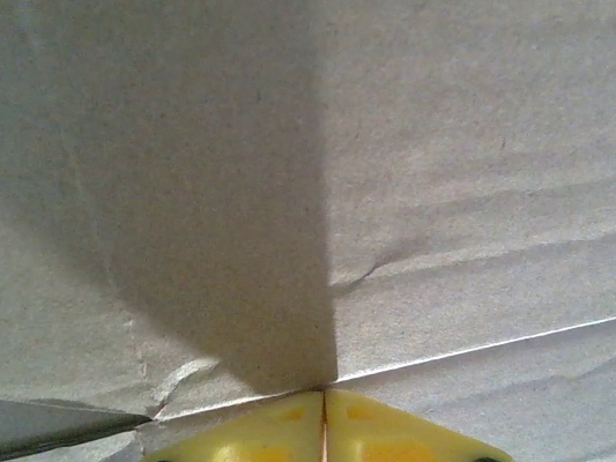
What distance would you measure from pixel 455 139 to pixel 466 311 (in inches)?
1.53

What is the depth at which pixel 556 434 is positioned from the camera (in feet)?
0.420

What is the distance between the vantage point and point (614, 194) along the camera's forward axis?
0.293 feet

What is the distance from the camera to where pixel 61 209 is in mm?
66

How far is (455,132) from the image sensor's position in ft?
0.244

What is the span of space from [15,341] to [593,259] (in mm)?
113

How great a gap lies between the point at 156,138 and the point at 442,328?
0.223 ft

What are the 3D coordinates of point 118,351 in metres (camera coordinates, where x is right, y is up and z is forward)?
(-0.033, -0.021, 0.079)

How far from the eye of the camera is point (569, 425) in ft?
0.417

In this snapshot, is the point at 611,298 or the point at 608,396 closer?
the point at 611,298

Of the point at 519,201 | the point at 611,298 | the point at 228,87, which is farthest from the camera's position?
the point at 611,298

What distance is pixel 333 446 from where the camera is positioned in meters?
0.066

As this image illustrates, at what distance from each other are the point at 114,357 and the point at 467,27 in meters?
0.079

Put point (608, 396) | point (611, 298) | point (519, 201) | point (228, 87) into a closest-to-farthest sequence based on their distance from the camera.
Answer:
point (228, 87) → point (519, 201) → point (611, 298) → point (608, 396)

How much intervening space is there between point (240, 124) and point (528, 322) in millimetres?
79

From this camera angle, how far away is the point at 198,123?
0.064m

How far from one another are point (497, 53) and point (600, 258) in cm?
5.5

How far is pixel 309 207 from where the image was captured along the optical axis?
75mm

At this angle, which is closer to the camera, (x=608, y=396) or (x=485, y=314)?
(x=485, y=314)

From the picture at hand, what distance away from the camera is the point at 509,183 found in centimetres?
8.2

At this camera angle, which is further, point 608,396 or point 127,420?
point 608,396

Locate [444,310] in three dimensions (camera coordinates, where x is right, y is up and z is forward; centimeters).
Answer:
(2.8, -1.6, 9.3)

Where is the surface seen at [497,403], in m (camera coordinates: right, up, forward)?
(0.049, -0.044, 0.113)
